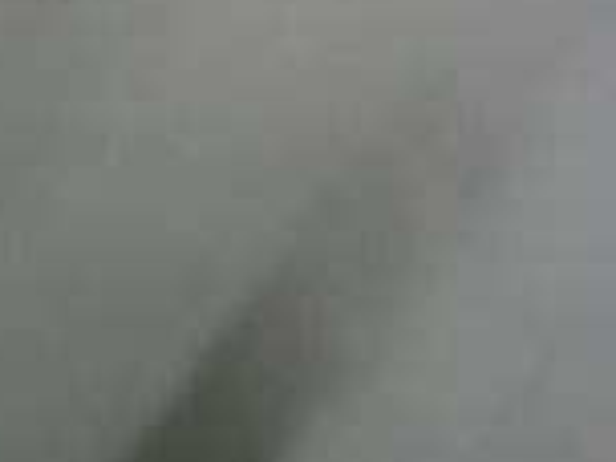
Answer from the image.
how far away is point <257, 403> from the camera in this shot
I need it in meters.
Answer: 0.169 metres
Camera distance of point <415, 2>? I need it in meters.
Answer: 0.180 metres
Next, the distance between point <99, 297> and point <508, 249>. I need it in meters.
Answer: 0.081 metres
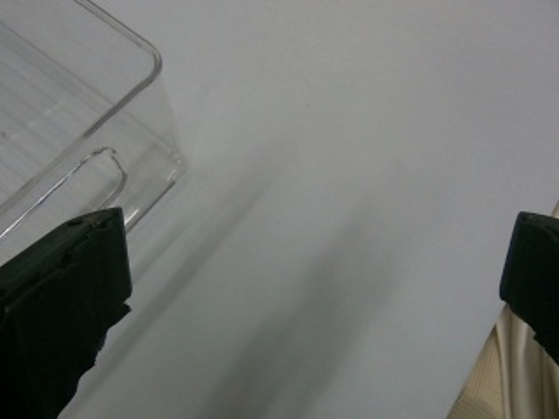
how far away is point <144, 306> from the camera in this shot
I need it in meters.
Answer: 0.178 metres
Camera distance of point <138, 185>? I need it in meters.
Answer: 0.174 metres
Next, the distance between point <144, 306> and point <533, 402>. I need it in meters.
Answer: 0.212 metres
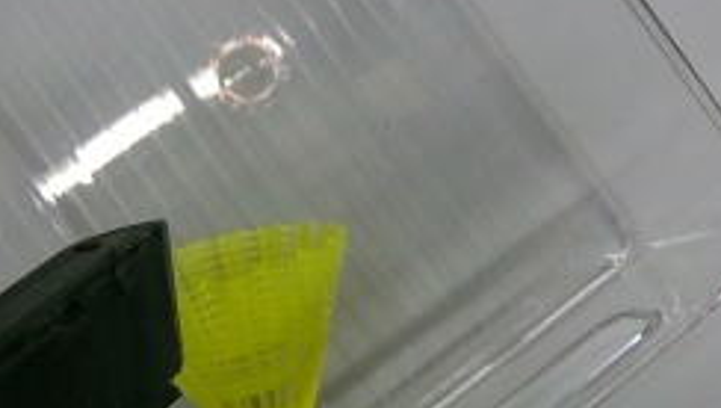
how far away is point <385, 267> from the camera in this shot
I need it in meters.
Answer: 0.212 metres
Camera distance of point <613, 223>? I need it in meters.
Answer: 0.215 metres
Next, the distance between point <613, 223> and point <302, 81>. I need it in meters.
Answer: 0.116 metres
